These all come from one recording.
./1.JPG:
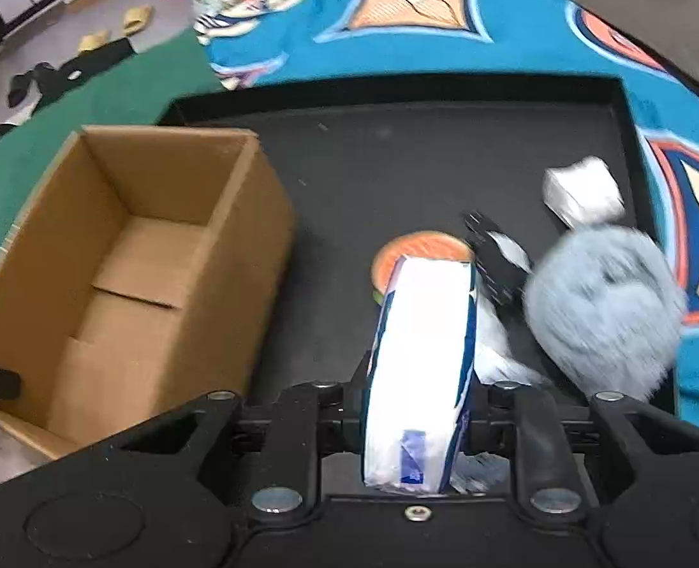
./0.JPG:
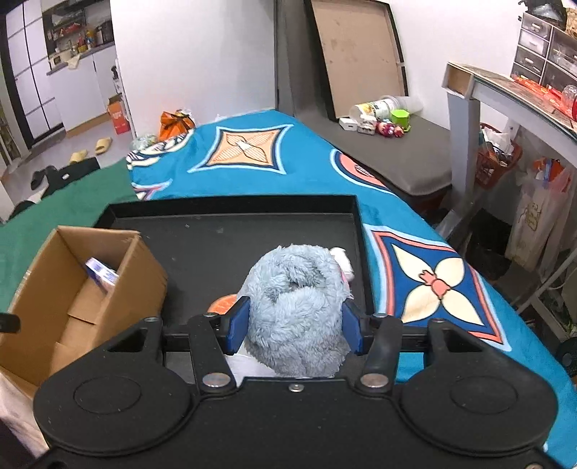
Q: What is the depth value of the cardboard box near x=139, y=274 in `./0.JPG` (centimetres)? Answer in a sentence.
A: From where the picture was taken, the cardboard box near x=139, y=274 in `./0.JPG` is about 23.3 cm away.
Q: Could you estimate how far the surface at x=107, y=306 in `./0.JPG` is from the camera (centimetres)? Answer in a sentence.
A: The camera is separated from the surface at x=107, y=306 in `./0.JPG` by 18.1 cm.
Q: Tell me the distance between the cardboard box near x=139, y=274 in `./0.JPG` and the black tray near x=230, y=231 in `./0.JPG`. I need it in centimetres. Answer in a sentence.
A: The direct distance between the cardboard box near x=139, y=274 in `./0.JPG` and the black tray near x=230, y=231 in `./0.JPG` works out to 15.7 cm.
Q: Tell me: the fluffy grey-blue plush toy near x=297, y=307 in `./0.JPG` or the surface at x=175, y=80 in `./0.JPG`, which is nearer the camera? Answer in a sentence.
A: Of the two, the fluffy grey-blue plush toy near x=297, y=307 in `./0.JPG` and the surface at x=175, y=80 in `./0.JPG`, the one nearest the camera is the fluffy grey-blue plush toy near x=297, y=307 in `./0.JPG`.
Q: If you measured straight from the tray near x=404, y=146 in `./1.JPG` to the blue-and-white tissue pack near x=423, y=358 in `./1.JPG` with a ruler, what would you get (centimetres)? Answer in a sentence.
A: In the real scene, the tray near x=404, y=146 in `./1.JPG` and the blue-and-white tissue pack near x=423, y=358 in `./1.JPG` are separated by 28.8 cm, point to point.
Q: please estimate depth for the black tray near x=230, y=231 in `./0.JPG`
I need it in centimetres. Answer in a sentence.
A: The z-distance from the camera to the black tray near x=230, y=231 in `./0.JPG` is 36.8 cm.
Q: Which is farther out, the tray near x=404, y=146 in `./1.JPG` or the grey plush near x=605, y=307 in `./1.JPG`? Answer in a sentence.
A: Of the tray near x=404, y=146 in `./1.JPG` and the grey plush near x=605, y=307 in `./1.JPG`, the one farther from the camera is the tray.
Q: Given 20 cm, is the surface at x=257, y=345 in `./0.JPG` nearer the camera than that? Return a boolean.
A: true
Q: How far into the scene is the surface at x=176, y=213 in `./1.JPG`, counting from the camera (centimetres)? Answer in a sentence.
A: Seen from the camera, the surface at x=176, y=213 in `./1.JPG` lies at a depth of 34.8 cm.
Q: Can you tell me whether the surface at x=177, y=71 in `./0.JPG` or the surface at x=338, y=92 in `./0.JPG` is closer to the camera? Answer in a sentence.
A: Of the surface at x=177, y=71 in `./0.JPG` and the surface at x=338, y=92 in `./0.JPG`, nearest the camera position is the surface at x=338, y=92 in `./0.JPG`.
